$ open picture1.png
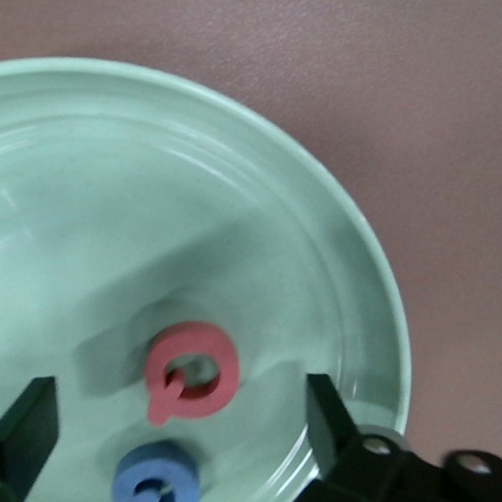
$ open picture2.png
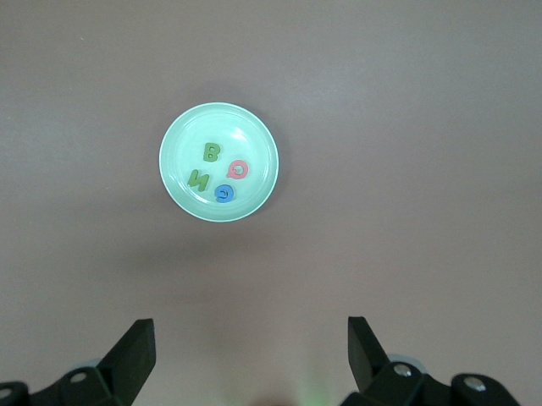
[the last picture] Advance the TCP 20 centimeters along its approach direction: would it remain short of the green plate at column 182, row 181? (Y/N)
Y.
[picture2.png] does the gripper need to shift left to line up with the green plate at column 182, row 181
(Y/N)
Y.
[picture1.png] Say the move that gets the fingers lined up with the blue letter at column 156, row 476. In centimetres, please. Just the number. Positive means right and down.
-0.9, 3.3
